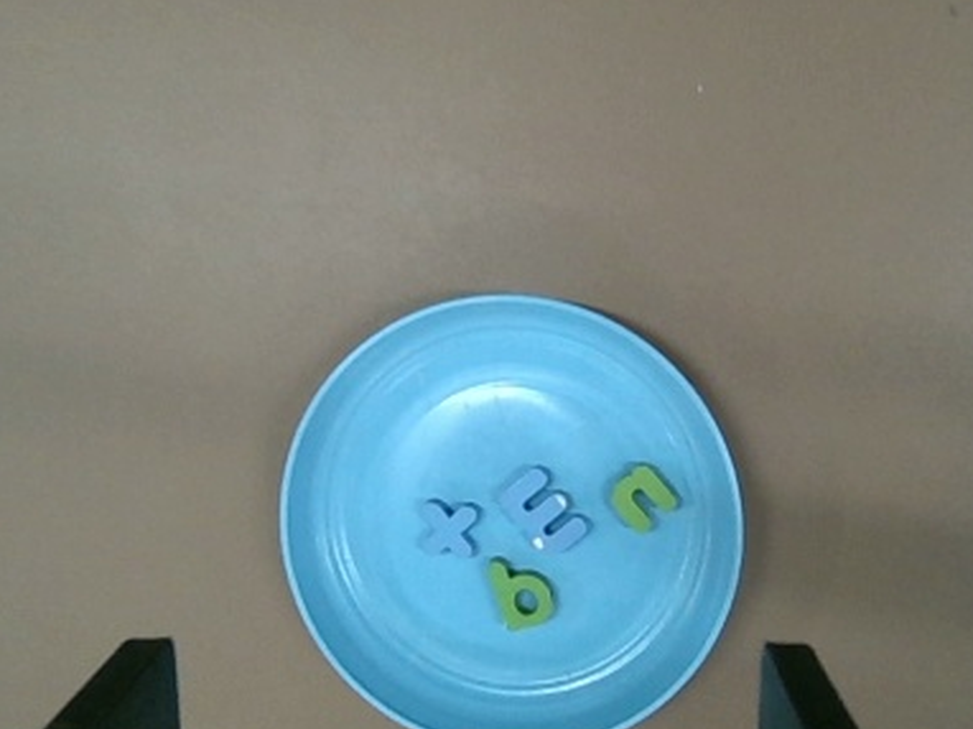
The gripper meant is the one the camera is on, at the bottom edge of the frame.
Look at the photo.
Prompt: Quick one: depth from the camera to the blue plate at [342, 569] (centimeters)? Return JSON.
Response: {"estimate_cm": 44.3}

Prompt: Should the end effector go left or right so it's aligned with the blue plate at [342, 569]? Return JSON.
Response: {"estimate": "left"}

